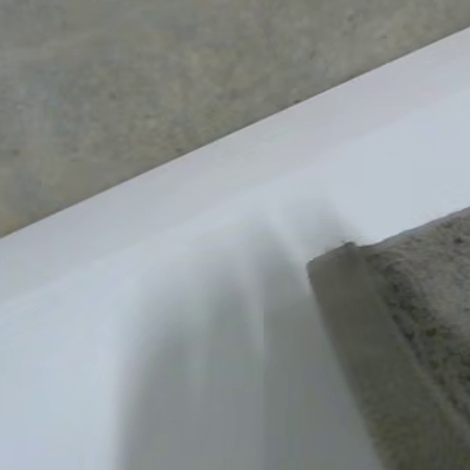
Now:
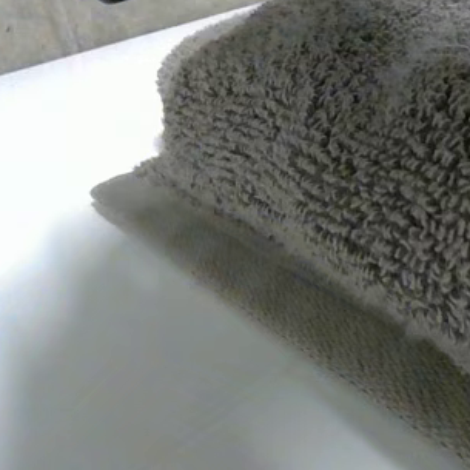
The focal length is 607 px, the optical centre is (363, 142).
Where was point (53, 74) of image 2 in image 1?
out of view
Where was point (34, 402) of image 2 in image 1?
out of view
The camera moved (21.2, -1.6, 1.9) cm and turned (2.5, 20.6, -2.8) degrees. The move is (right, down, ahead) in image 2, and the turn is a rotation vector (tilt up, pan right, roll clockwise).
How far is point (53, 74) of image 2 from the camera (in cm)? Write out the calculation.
Same point in image 1: out of view, so can't triangulate
Depth ≈ 52.2 cm
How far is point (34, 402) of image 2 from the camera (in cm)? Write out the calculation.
Same point in image 1: out of view, so can't triangulate
Depth ≈ 18.4 cm
